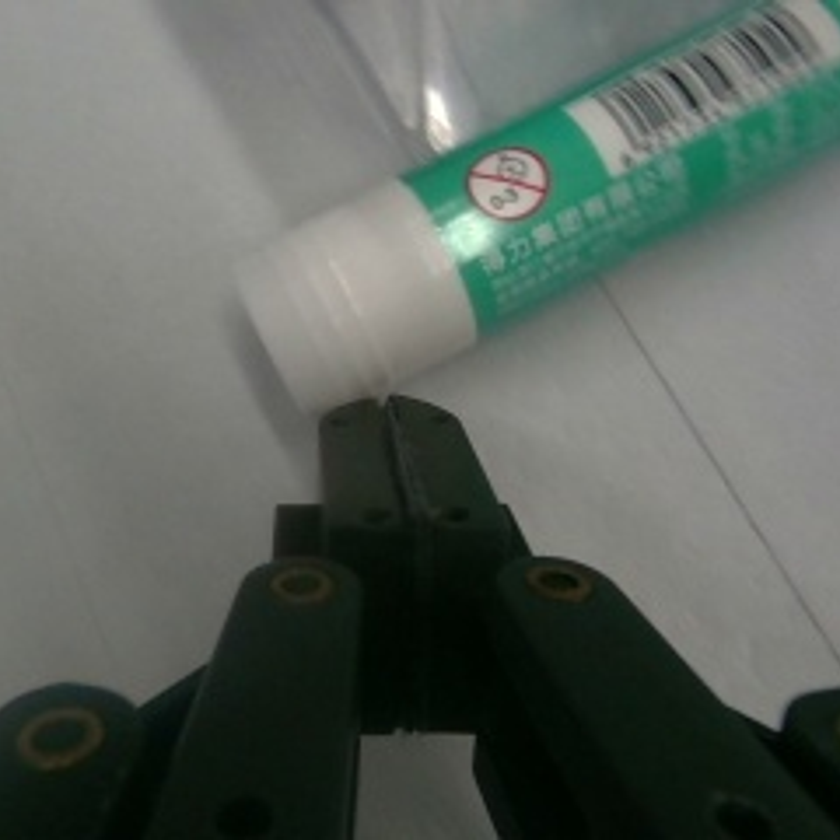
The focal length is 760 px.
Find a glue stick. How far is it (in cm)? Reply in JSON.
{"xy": [425, 264], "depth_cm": 10.7}
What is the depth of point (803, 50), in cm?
10.4
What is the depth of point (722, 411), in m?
0.11
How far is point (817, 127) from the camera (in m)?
0.11
